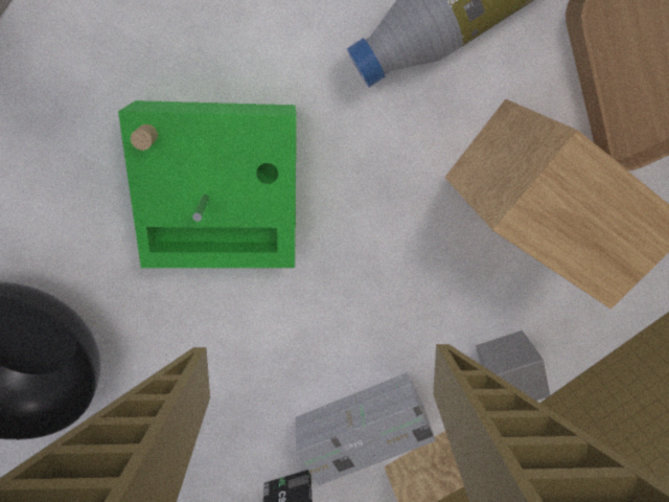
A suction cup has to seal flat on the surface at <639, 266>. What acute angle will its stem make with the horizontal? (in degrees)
90

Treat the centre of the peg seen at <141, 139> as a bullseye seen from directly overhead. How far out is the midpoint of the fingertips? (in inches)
4.2

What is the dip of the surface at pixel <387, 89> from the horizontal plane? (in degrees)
0

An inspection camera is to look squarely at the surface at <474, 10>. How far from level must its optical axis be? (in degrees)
77

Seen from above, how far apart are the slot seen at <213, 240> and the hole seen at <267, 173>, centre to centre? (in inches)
2.6

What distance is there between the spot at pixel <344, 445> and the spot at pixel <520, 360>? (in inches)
7.1

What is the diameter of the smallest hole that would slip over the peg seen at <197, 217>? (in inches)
0.2

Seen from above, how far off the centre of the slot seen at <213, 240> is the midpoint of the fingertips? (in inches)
3.4

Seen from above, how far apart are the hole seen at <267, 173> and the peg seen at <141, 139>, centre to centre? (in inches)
3.3

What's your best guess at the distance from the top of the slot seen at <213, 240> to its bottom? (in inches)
0.8

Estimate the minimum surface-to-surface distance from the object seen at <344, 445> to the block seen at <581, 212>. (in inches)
6.9

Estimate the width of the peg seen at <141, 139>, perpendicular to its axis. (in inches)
0.5

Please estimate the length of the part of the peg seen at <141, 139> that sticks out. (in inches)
0.6

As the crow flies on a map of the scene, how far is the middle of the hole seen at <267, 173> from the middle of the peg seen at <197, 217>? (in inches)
1.9

